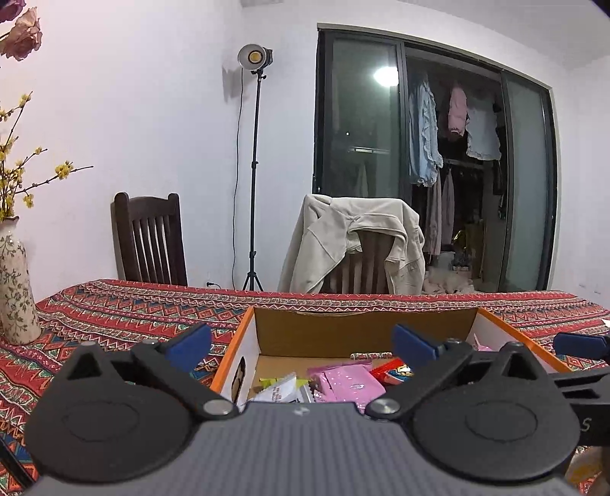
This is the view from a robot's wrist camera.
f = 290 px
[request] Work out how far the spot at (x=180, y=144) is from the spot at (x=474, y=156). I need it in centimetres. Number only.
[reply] 277.0
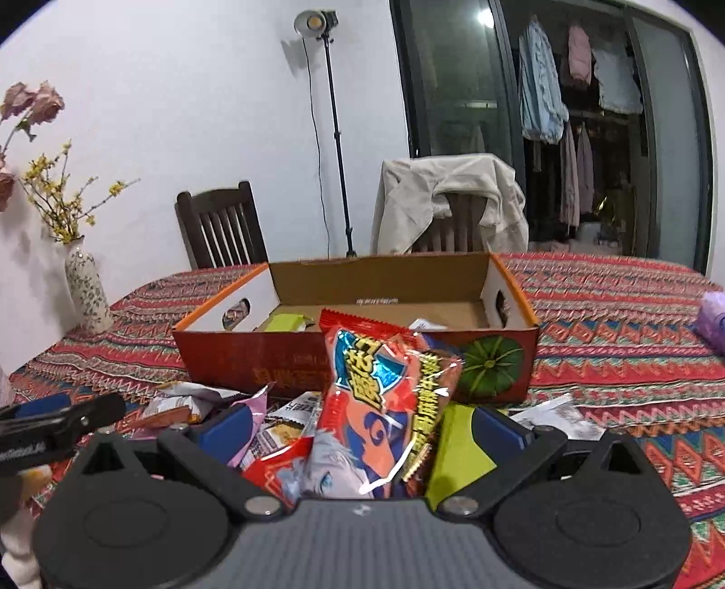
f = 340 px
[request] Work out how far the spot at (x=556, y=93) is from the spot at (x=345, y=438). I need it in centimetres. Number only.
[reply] 275.4
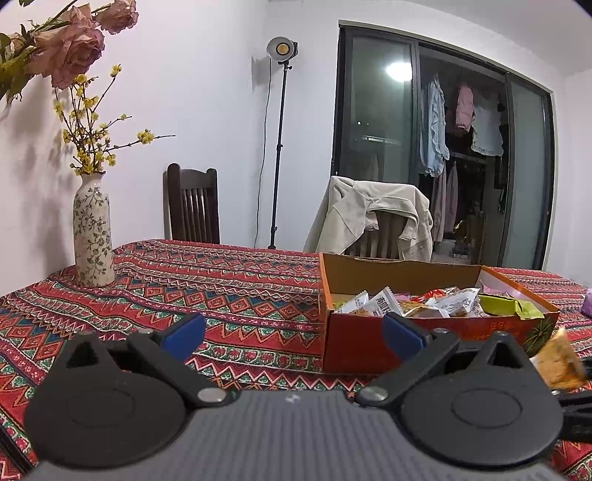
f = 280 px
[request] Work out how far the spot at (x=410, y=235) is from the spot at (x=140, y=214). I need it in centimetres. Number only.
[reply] 108.2
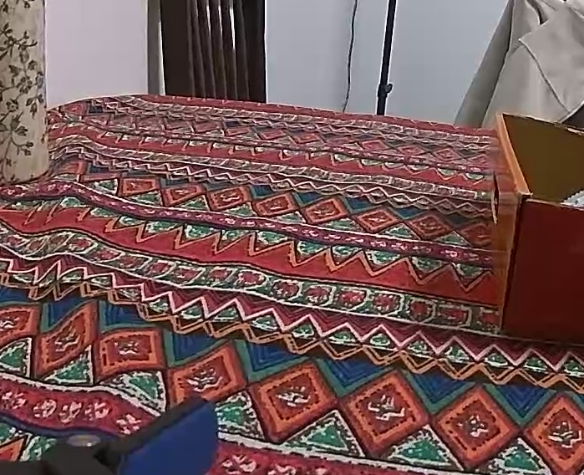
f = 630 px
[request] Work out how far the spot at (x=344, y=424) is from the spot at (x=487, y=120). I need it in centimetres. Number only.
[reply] 107.2
